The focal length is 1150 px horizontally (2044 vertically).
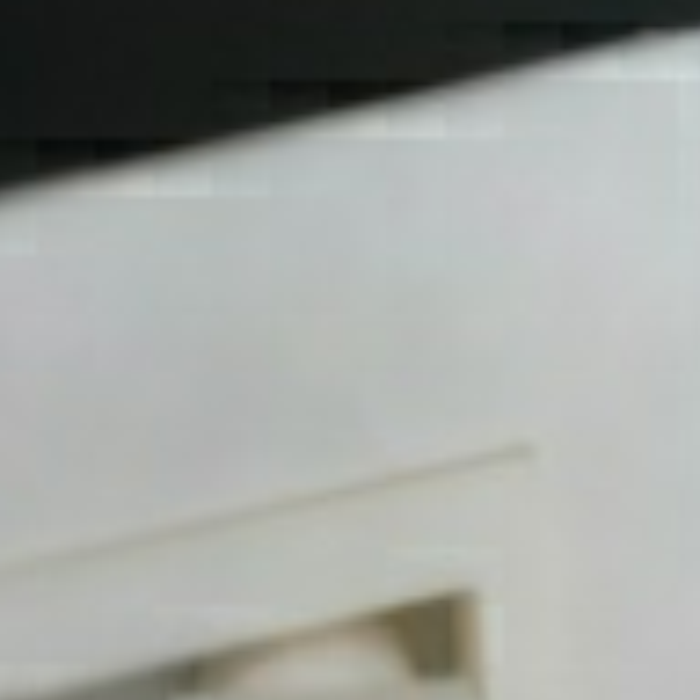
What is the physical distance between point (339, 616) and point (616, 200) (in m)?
0.036

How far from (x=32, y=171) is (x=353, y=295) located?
0.048 metres

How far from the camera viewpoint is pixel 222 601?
115mm

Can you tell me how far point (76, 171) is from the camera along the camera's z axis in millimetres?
139

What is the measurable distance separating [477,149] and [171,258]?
0.030 meters

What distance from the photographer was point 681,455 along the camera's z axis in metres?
0.115

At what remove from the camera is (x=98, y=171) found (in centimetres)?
13.9

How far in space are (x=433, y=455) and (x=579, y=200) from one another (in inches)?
0.77

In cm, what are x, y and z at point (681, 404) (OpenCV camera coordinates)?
(3.2, 0.3, 11.4)

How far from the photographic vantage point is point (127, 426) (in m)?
0.114

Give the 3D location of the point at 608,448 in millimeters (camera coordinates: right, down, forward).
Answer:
(25, 6, 115)

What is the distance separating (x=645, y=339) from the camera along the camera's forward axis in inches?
4.49

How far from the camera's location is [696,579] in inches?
4.55

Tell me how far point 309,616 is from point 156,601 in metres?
0.016

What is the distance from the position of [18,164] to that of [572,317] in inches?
2.67

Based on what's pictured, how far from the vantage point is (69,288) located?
11.2 cm

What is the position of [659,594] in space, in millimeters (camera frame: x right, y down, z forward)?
(31, 14, 116)

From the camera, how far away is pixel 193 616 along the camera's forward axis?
115 mm
